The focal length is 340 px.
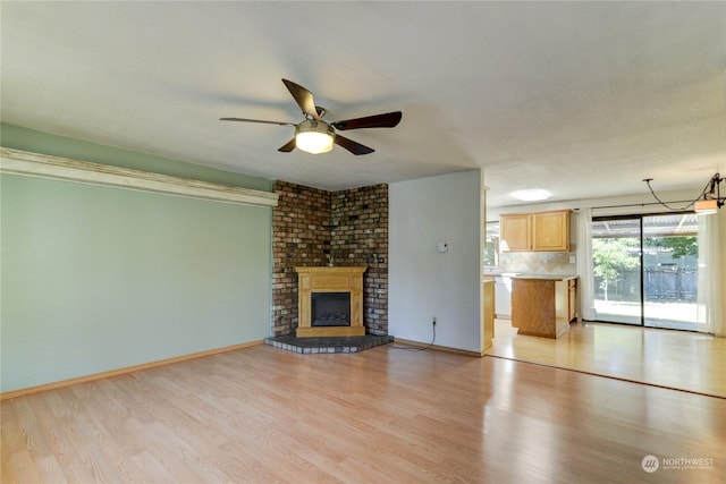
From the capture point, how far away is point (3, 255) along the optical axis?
2898mm

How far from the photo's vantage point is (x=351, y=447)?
86.7 inches

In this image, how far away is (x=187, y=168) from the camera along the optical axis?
4121 mm

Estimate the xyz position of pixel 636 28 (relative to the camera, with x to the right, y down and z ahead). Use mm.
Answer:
(1335, -1039, 1648)

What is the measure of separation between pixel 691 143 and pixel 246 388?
4.90m

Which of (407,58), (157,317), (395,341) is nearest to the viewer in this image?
(407,58)

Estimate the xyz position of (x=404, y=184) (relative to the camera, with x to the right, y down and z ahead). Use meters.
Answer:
(0.62, -0.87, 5.07)

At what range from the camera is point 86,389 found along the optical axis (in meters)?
3.13

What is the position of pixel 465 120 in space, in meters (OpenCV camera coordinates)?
(0.85, -1.00, 2.80)

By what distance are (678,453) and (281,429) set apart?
2582 millimetres

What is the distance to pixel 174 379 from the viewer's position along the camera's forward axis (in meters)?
3.39

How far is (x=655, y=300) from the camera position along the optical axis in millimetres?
6023

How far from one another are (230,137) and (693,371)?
5441 millimetres

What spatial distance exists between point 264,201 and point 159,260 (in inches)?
60.9

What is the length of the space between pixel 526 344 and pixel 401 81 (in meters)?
4.27

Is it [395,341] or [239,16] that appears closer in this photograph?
[239,16]

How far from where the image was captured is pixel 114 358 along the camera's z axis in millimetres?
3492

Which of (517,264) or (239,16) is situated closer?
(239,16)

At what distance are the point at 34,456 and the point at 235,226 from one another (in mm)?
2923

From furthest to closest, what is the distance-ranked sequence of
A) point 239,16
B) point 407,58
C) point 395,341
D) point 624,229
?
point 624,229, point 395,341, point 407,58, point 239,16

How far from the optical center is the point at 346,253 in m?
5.66

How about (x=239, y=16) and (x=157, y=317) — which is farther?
(x=157, y=317)

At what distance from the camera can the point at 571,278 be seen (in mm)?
6145
